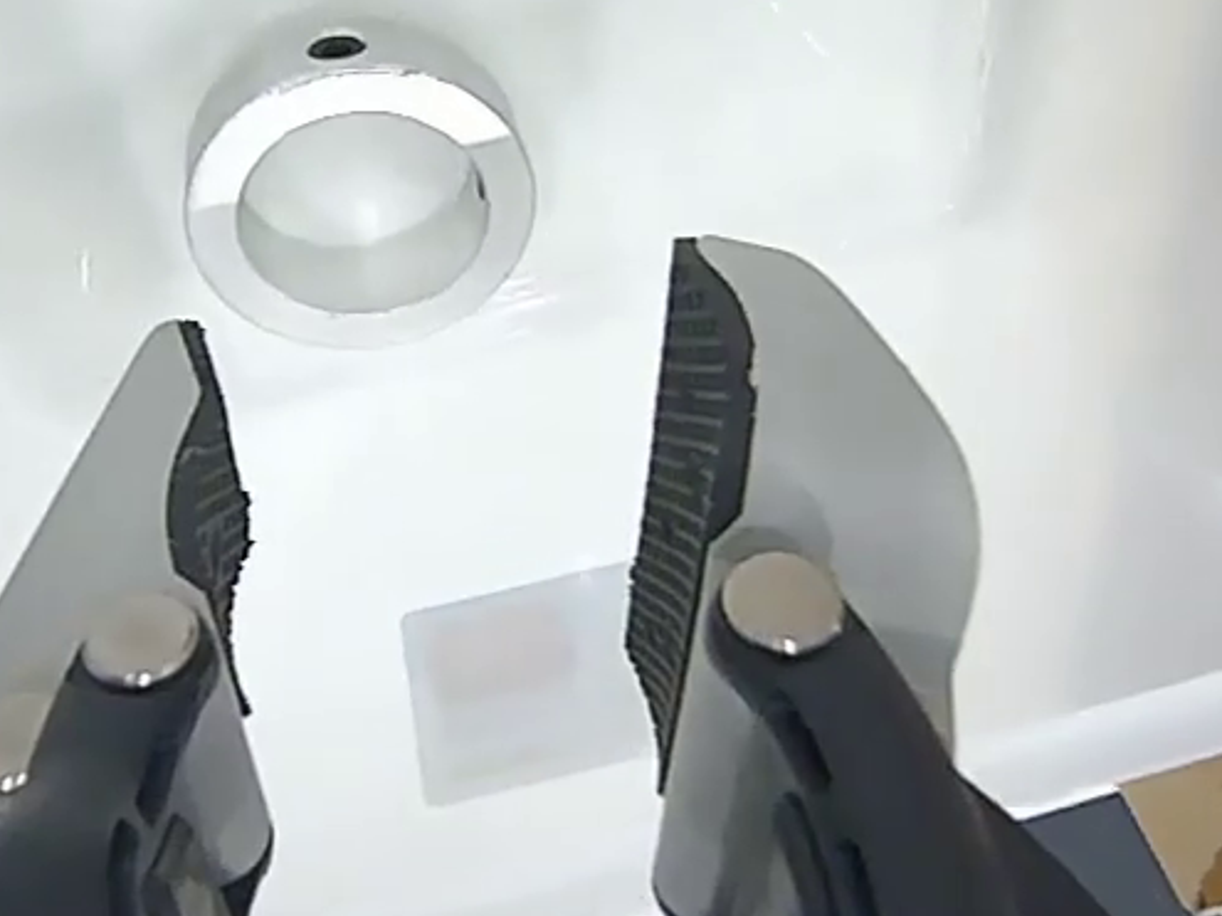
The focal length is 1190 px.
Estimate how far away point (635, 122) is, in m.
0.185
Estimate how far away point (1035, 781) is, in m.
0.149
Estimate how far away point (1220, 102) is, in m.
0.199
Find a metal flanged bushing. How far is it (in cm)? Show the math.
Location: (354, 171)
Opposite edges: (186, 181), (532, 181)
Span in pixels = 532 − 186 = 346 px
Physical span ≈ 4.9 cm
Depth = focal length × physical span / span in pixels = 1190 × 4.9 / 346 = 16.9 cm
